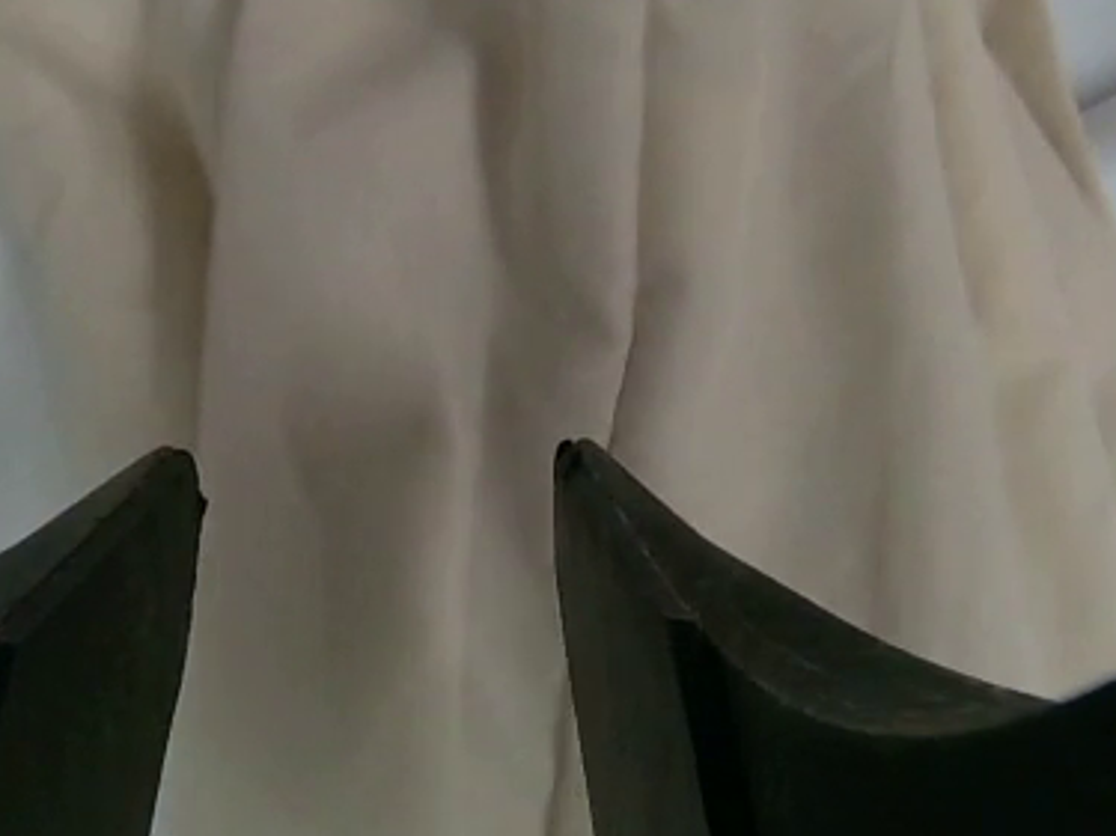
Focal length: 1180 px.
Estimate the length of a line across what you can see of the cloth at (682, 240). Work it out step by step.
True span ≈ 21.9 cm
Edge pixels: (67, 393), (1081, 142)
Span in pixels = √((1081 − 67)² + (393 − 142)²) = 1045 px
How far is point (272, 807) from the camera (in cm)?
18.5
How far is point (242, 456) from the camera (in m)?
0.185
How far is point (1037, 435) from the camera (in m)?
0.208
